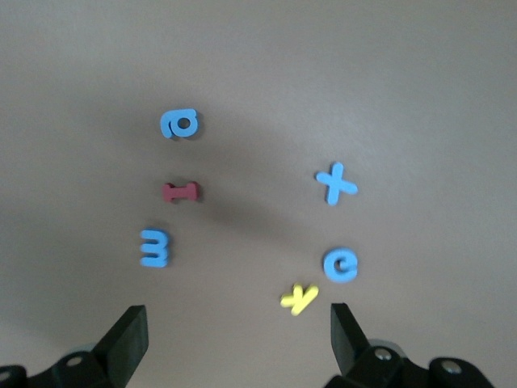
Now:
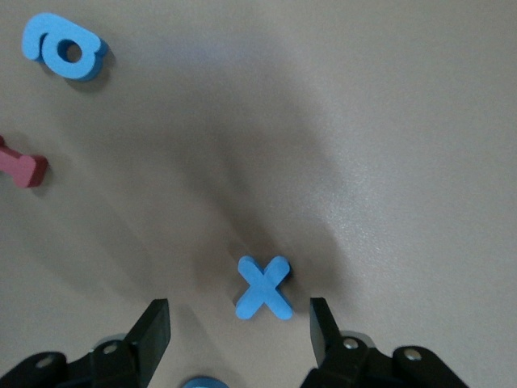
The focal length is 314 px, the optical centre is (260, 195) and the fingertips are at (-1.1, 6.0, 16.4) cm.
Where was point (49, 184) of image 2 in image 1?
[203, 194]
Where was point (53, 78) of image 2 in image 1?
[180, 140]
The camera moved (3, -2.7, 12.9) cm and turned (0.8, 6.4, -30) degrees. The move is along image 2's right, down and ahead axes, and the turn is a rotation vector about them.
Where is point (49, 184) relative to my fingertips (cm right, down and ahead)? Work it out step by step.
In image 1: (203, 194)
Lens distortion: small
Without the rotation = (203, 194) rotated by (-0.8, -6.4, 30) degrees = (175, 160)
Parallax in x = 175 - 49 = 126 px
Pixels from centre = 175 - 260 = -85 px
Depth = (focal length * move right - pixels from centre * move ahead) / parallax = (314 * 3 - (-85) * 12.9) / 126 = (942 - (-1096.5)) / 126 = 2038.5 / 126 = 16.2 cm
Right of the camera = (x - centre x) * depth / focal length = (49 - 260) * 16.2 / 314 = -10.9 cm
Down from the camera = (y - centre y) * depth / focal length = (184 - 195) * 16.2 / 314 = -0.6 cm
From the fingertips = (right, down, depth) - fingertips = (-10.9, -0.6, 16.2) - (-1.1, 6.0, 16.4) = (-9.8, -6.6, -0.2) cm
Would the fingertips close on that exact spot? no
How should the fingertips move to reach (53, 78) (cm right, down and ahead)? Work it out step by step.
In image 1: (180, 140)
Lens distortion: small
Without the rotation = (180, 140) rotated by (-0.8, -6.4, 30) degrees = (182, 100)
Parallax in x = 182 - 53 = 129 px
Pixels from centre = 182 - 260 = -78 px
Depth = (focal length * move right - pixels from centre * move ahead) / parallax = (314 * 3 - (-78) * 12.9) / 129 = (942 - (-1006.2)) / 129 = 1948.2 / 129 = 15.1 cm
Right of the camera ~ -10.1 cm
Down from the camera ~ -5.7 cm
From the fingertips = (right, down, depth) - fingertips = (-10.1, -5.7, 15.1) - (-1.1, 6.0, 16.4) = (-9.0, -11.7, -1.3) cm
Would the fingertips close on that exact spot? no
